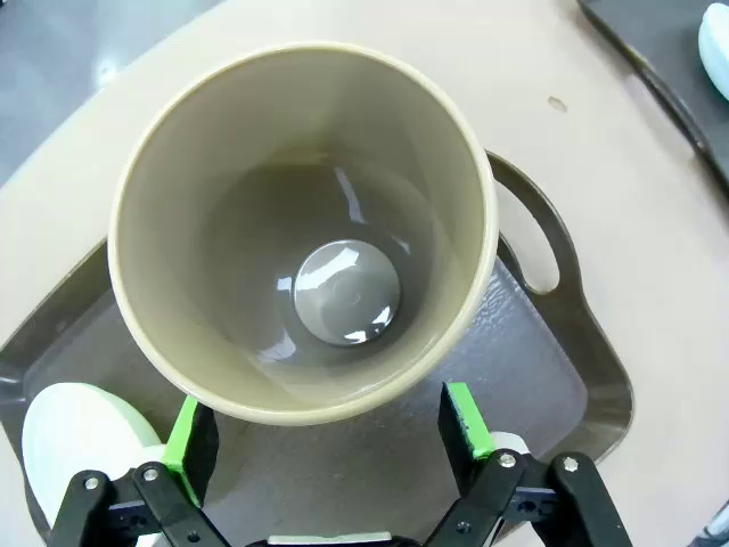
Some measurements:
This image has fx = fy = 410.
<question>Does pixel 556,498 appear closer to the camera than pixel 600,418 in this picture? True or false?</question>
<answer>True.</answer>
<question>Quick one: pixel 455,95 or pixel 362,92, which is farther out from the camera?</question>
<answer>pixel 455,95</answer>
<question>Estimate the distance from the camera to pixel 605,108. In centimetres, please. A rough figure will do.</question>
<answer>25</answer>
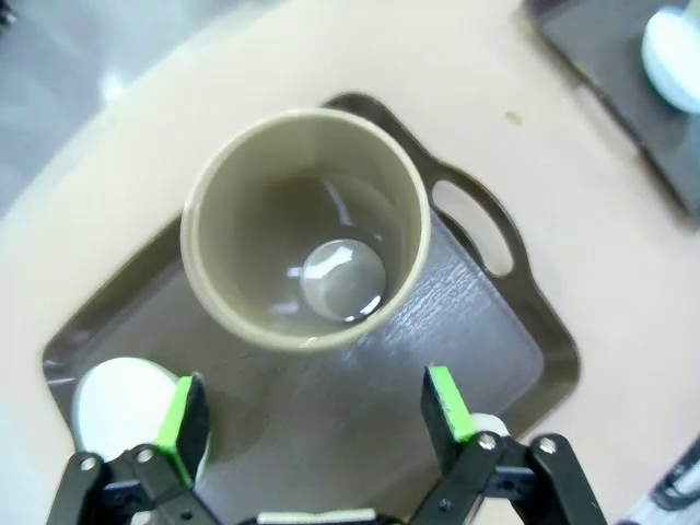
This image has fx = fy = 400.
<question>Quick one: pixel 520,247 or pixel 536,464, which is farther out from the camera?</question>
<answer>pixel 520,247</answer>
<question>Estimate the distance from the camera to pixel 570,252. In centimetres, please. A rough figure will do.</question>
<answer>28</answer>
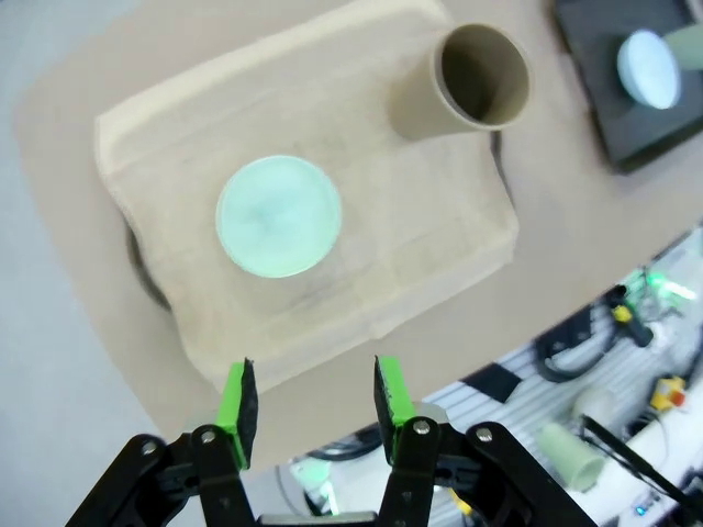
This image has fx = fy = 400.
<question>Estimate the distance from the camera to pixel 179,233. In centimetres, please. A rough figure will do.</question>
<answer>41</answer>
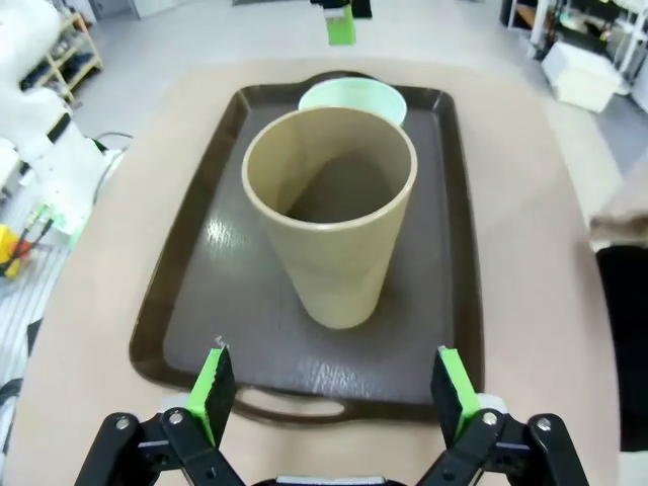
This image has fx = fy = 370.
<question>Estimate the distance from the camera to pixel 543,94. In centimetres, please. A rough figure will do.</question>
<answer>181</answer>
